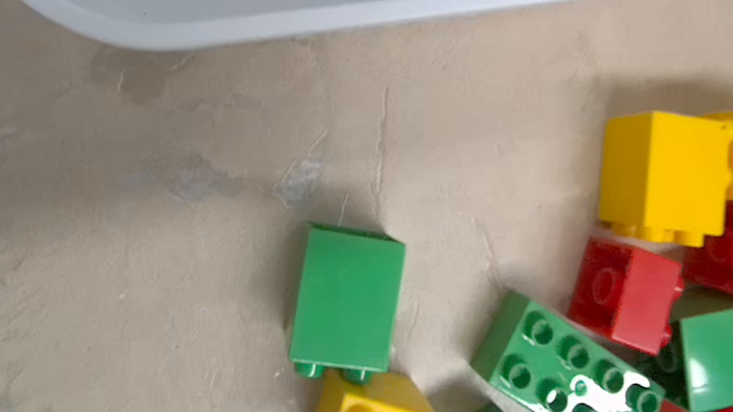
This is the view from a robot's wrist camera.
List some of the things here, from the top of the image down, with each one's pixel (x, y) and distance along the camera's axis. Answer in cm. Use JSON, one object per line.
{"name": "green toy brick", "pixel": [349, 293], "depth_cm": 19.3}
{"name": "red toy brick", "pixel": [625, 294], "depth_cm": 21.3}

